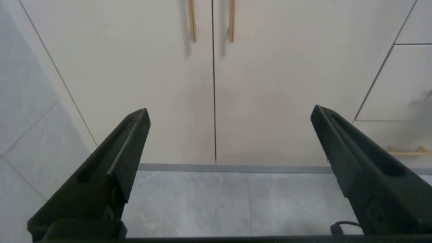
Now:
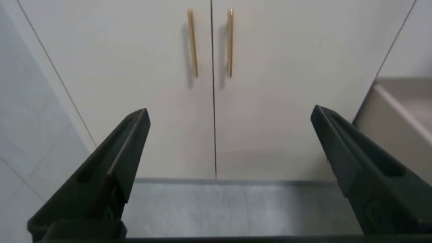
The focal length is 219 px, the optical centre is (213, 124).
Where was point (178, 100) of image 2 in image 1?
[175, 72]
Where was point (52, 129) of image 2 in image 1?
[38, 103]
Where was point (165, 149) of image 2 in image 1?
[161, 130]
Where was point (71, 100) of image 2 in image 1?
[60, 73]
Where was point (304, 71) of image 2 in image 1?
[312, 37]
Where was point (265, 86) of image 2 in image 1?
[270, 55]
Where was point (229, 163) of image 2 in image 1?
[230, 146]
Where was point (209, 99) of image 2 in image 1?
[209, 71]
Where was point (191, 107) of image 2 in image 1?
[189, 81]
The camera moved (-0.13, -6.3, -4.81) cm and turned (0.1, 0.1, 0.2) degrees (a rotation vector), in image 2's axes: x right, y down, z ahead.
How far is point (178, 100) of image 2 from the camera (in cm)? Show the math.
Same point in image 1: (175, 72)
Lens distortion: small
With the camera's turn undone = (175, 72) rotated by (-0.1, -0.1, -0.2) degrees = (174, 73)
Disparity in y = 73 - 100 = -27 px
Pixels from centre = 73 - 124 = -51 px
Depth = (focal length * move down - pixels from centre * move ahead) / disparity = (219 * (-6.3) - (-51) * (-4.81)) / (-27) = (-1379.7 - 245.31) / (-27) = -1625.01 / (-27) = 60.2 cm
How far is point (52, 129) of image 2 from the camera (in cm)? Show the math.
Same point in image 1: (38, 103)
Lens distortion: small
With the camera's turn undone = (38, 103) rotated by (-0.1, -0.1, -0.2) degrees = (37, 104)
Disparity in y = 104 - 129 = -25 px
Pixels from centre = 104 - 124 = -20 px
Depth = (focal length * move down - pixels from centre * move ahead) / disparity = (219 * (-6.3) - (-20) * (-4.81)) / (-25) = (-1379.7 - 96.2) / (-25) = -1475.9 / (-25) = 59.0 cm
